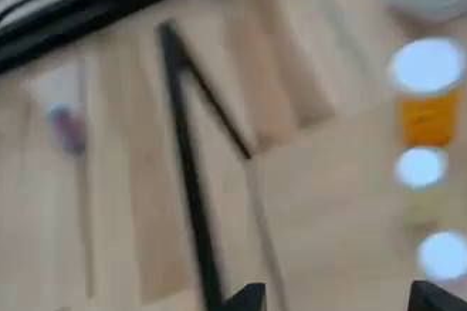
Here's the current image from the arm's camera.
the wide white cap at 426,70 physical width	1.8 inches
